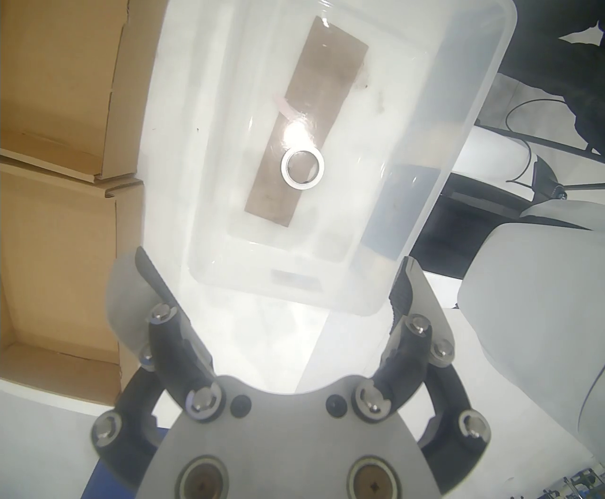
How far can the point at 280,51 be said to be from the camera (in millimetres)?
226

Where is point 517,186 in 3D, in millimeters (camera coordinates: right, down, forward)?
(696, -194, 654)

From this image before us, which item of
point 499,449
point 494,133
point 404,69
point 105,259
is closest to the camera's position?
point 404,69

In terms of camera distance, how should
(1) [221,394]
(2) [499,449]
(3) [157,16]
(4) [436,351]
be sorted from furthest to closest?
(2) [499,449], (3) [157,16], (4) [436,351], (1) [221,394]

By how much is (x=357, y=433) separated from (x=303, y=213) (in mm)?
257

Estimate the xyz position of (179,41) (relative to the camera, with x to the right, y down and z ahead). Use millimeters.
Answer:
(-114, -210, 213)

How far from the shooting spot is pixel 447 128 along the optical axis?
0.664 feet

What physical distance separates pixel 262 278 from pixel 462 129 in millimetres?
226

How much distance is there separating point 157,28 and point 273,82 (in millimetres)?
121

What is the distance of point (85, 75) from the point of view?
0.21 meters

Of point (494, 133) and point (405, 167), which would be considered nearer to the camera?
point (405, 167)

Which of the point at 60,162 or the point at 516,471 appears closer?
the point at 60,162

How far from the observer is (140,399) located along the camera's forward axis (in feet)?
0.24

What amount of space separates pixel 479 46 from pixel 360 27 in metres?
0.12

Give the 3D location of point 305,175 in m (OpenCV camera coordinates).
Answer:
(0.016, -0.091, 0.274)

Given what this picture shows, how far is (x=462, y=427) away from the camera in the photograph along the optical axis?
0.209ft

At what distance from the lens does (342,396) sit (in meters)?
0.06

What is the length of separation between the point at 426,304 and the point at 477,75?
216 mm

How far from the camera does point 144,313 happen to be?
8.4 centimetres

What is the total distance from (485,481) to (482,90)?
12.271 ft

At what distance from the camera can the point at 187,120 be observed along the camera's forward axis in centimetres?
24.3

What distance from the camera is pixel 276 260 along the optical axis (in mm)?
313
